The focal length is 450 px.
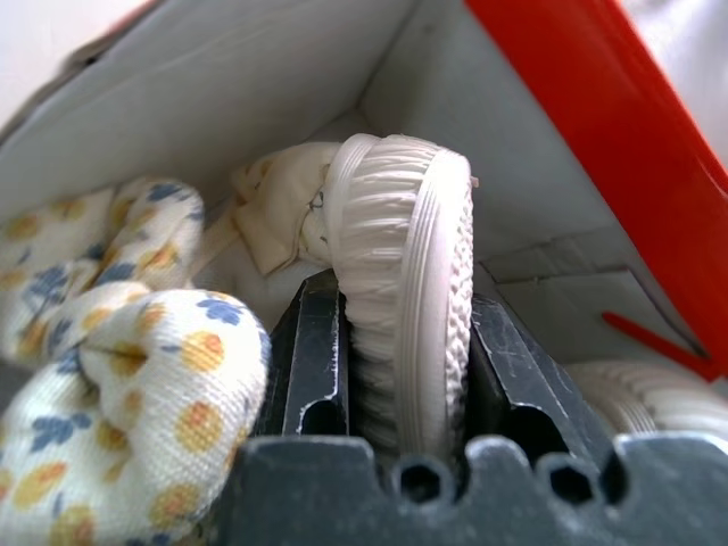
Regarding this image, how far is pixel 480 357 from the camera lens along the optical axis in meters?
0.063

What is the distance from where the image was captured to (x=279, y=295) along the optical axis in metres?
0.102

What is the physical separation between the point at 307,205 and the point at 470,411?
51 millimetres

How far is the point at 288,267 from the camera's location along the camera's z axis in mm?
99

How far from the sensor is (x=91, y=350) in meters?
0.061

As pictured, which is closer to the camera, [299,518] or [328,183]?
[299,518]

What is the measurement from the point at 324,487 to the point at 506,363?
30 millimetres

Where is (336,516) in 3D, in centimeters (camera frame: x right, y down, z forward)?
(-0.3, 2.4, 4.4)

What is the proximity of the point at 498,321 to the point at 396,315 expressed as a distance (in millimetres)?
18

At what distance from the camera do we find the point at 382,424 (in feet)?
0.222

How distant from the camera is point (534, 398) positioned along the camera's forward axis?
0.188 feet

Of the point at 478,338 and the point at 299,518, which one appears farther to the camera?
the point at 478,338

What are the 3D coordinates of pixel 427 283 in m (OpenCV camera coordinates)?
(0.009, 0.001, 0.062)

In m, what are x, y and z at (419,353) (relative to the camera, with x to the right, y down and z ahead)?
(0.008, 0.010, 0.062)

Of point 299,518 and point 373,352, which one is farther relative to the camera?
point 373,352

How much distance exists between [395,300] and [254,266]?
0.179 ft

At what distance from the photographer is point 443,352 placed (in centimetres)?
6.2

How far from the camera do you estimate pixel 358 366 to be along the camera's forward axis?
0.069 m

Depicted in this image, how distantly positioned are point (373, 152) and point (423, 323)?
0.108ft

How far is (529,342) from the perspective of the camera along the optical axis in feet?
0.218
